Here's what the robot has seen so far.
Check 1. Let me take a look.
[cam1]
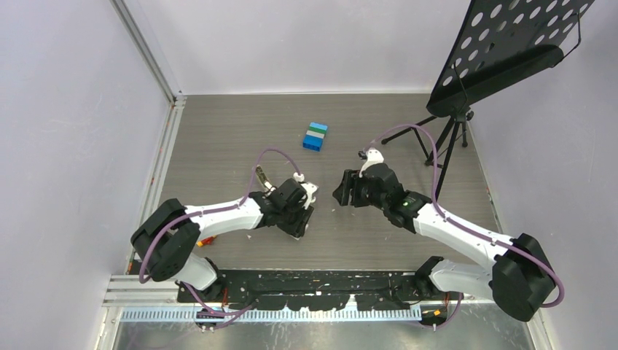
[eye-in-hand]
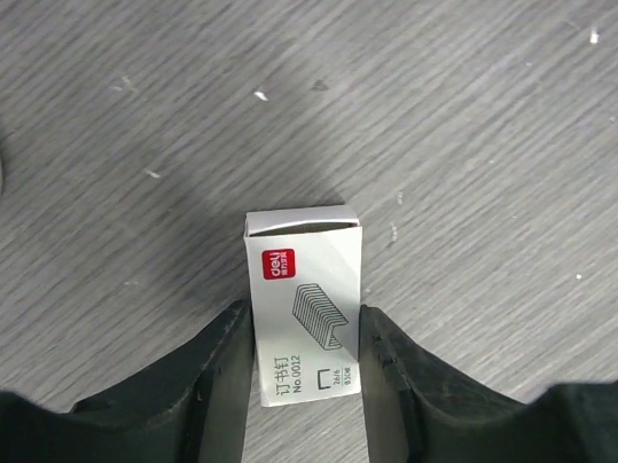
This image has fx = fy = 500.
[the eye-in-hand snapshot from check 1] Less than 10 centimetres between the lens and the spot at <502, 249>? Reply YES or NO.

NO.

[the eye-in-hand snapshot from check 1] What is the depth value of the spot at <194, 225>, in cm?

13.7 centimetres.

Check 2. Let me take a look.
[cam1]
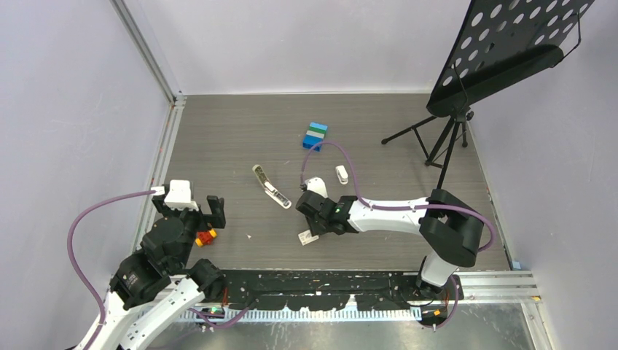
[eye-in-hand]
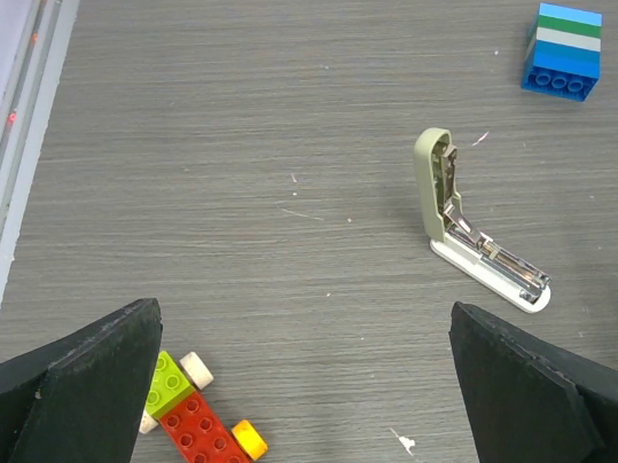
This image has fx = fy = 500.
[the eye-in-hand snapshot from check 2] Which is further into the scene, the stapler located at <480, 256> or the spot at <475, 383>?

I think the stapler located at <480, 256>.

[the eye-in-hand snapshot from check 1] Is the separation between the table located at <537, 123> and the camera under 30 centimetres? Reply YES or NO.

YES.

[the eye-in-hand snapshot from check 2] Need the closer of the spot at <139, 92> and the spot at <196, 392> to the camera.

Should be the spot at <196, 392>.

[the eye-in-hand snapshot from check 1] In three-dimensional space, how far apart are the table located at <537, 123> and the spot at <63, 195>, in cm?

The distance is about 13.3 centimetres.

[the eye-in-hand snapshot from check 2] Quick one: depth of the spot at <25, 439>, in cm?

The camera is 7.9 centimetres from the spot at <25, 439>.

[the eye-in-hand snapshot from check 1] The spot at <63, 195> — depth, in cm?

It's about 12.8 centimetres away.

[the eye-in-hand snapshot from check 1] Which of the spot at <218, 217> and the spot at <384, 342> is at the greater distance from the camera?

Looks like the spot at <218, 217>.

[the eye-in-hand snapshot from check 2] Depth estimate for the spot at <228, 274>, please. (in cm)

Roughly 41.4 centimetres.

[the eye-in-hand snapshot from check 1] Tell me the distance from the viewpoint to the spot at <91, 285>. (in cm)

Its depth is about 13.8 centimetres.

